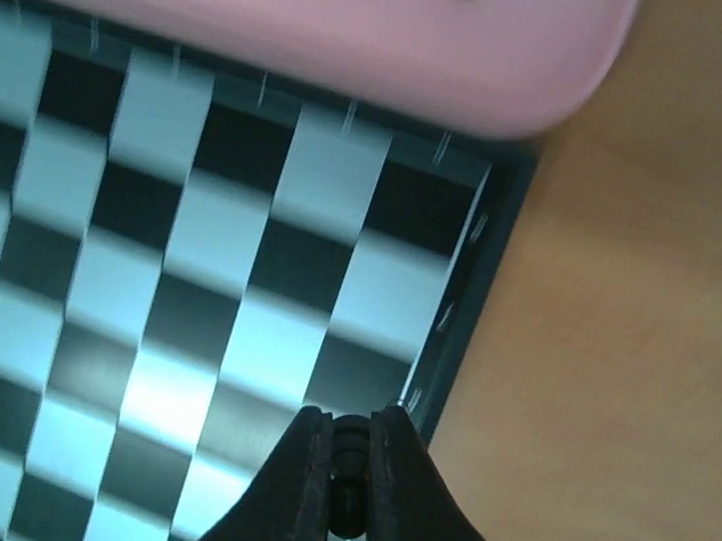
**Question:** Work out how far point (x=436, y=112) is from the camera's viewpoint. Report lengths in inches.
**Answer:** 6.6

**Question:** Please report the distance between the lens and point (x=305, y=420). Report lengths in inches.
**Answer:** 3.3

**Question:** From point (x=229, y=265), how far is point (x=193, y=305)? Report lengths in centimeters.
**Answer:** 2.0

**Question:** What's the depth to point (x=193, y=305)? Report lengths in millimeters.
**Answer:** 184

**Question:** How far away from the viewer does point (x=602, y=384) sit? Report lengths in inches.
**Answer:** 7.3

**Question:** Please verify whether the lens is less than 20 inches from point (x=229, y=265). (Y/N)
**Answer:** Y

